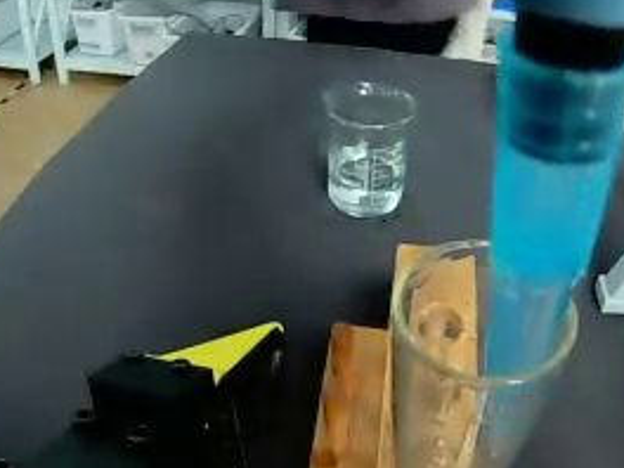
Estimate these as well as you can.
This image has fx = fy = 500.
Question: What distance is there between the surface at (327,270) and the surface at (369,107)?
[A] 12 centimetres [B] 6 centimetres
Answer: A

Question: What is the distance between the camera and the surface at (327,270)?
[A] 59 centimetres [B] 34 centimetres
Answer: B

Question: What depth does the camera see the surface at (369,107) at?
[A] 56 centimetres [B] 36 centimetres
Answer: B

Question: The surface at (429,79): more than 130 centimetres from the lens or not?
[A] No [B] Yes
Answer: A

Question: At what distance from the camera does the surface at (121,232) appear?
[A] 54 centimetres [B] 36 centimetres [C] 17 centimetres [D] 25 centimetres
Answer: B

